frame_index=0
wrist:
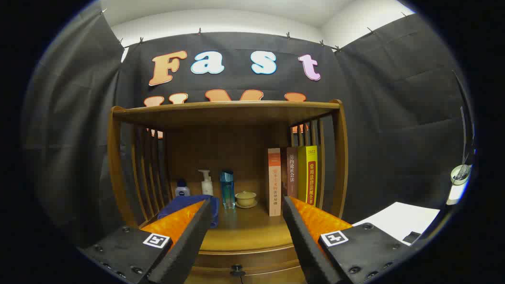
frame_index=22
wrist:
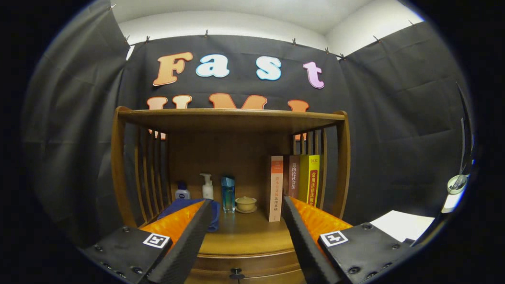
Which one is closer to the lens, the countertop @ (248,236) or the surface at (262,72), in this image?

The countertop @ (248,236)

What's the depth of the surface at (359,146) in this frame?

110.2 centimeters

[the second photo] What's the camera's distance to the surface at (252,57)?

105.7 centimeters

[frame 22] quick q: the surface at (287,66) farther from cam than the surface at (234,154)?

Yes

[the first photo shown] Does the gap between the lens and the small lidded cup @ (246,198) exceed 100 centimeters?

No

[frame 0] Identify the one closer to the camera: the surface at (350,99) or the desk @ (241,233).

The desk @ (241,233)

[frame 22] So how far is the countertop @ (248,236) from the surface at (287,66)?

128.9 centimeters

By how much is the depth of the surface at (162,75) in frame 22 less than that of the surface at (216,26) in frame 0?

23.4 centimeters

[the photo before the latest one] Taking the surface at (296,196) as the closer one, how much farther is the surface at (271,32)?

69.8 centimeters

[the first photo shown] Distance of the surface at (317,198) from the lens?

43.8 centimeters

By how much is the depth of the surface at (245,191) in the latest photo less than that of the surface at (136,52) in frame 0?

14.9 centimeters

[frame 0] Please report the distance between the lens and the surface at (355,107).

110.9 centimeters

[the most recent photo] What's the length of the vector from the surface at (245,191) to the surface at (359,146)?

106.5 centimeters

